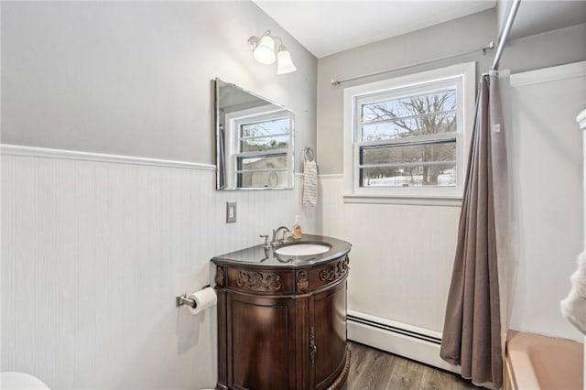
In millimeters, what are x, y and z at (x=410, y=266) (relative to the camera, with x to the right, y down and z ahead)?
(878, 537, 2123)

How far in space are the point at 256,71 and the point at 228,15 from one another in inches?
13.6

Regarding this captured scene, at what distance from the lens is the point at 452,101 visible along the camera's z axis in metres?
2.04

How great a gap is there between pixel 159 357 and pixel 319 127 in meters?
2.01

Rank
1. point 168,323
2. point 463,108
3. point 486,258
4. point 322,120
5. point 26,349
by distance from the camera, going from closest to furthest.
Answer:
1. point 26,349
2. point 168,323
3. point 486,258
4. point 463,108
5. point 322,120

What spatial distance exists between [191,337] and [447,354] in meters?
1.55

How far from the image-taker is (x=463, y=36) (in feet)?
6.39

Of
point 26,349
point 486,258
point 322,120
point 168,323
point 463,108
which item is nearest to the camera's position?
point 26,349

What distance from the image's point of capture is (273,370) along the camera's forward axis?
4.74 ft

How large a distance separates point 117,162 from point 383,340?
6.90ft

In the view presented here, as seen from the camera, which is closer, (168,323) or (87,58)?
(87,58)

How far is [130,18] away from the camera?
120 cm

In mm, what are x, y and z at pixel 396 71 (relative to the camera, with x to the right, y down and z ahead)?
(789, -943, 2178)

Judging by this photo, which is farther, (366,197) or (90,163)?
(366,197)

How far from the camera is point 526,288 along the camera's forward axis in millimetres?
1664

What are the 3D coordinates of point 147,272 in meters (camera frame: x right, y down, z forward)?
(-0.65, 0.35, 1.27)

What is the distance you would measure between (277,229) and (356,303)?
100 centimetres

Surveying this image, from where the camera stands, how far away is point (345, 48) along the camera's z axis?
2361mm

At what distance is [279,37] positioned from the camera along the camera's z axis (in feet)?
6.81

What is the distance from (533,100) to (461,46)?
61 cm

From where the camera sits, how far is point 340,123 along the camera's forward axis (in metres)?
2.42

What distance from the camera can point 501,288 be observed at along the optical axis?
1556mm

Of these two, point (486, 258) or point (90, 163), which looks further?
point (486, 258)
